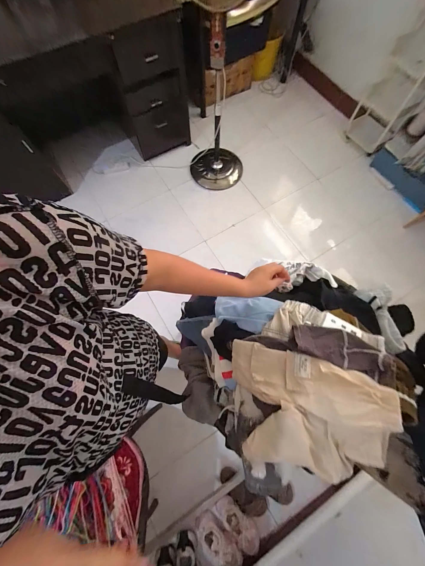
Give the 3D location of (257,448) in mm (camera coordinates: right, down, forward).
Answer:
(102, 380, 517)

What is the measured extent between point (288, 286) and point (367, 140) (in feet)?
5.140

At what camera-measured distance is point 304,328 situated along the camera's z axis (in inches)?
20.84

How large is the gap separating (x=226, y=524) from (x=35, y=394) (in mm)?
1271

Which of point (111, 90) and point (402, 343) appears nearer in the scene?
point (402, 343)

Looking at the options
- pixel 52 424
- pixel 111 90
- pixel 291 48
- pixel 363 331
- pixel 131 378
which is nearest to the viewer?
pixel 52 424

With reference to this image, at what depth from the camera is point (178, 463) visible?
113.1cm

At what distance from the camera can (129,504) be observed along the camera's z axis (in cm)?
72.3

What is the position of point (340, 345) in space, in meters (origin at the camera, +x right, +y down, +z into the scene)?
(0.286, 0.141, 0.507)

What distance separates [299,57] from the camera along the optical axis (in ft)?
5.615

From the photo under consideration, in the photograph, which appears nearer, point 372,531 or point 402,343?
point 402,343

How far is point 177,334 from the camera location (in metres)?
1.309

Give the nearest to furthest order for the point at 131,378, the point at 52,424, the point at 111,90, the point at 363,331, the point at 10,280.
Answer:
the point at 10,280, the point at 52,424, the point at 131,378, the point at 363,331, the point at 111,90

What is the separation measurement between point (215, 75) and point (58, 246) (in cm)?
213.2

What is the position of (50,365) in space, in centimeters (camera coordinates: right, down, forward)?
(-14.9, 7.6, 20.8)

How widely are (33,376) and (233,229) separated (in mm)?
1458

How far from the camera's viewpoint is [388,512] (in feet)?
2.729

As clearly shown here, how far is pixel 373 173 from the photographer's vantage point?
1611mm

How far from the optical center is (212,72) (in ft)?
5.553

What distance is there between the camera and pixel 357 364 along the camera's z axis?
49.4cm

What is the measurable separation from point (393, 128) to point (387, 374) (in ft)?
5.866

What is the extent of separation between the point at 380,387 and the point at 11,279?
61.1 cm
